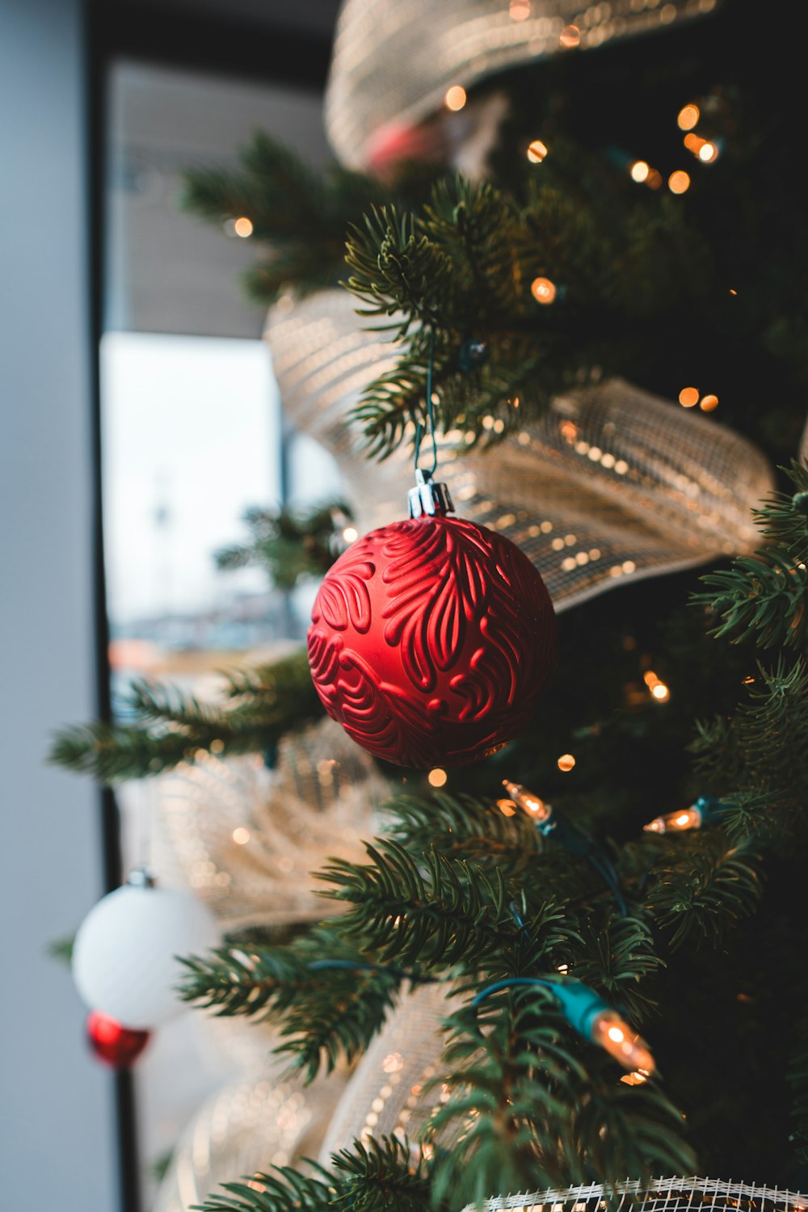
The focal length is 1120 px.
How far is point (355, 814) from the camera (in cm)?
63.6
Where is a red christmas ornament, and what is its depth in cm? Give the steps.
Position in the image: (432, 637)
Edges: (422, 766), (442, 485)
Span in pixels = sqrt((442 - 422)^2 + (766 - 485)^2) = 282 px
Real span ≈ 9.1 cm
Depth = focal length * real span / span in pixels = 1120 * 9.1 / 282 = 36.1 cm
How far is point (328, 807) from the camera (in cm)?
63.9
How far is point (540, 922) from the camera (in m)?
0.345
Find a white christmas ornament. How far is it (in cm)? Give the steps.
Position in the image: (140, 950)
Edges: (102, 1011), (177, 889)
Span in pixels = sqrt((177 - 102)^2 + (1011 - 889)^2) = 143 px
Real span ≈ 6.8 cm
Depth = focal length * real span / span in pixels = 1120 * 6.8 / 143 = 53.3 cm
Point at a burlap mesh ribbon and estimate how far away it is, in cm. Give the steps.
Position in the image: (545, 469)
Edges: (276, 375), (756, 535)
Span in pixels = sqrt((756 - 276)^2 + (535 - 375)^2) = 506 px
Real span ≈ 22.3 cm
Depth = focal length * real span / span in pixels = 1120 * 22.3 / 506 = 49.4 cm
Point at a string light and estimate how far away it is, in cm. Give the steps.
Position in the image: (587, 1020)
Edges: (498, 981), (655, 1066)
Span in pixels = sqrt((655 - 498)^2 + (1066 - 981)^2) = 179 px
Real span ≈ 4.6 cm
Depth = focal length * real span / span in pixels = 1120 * 4.6 / 179 = 28.8 cm
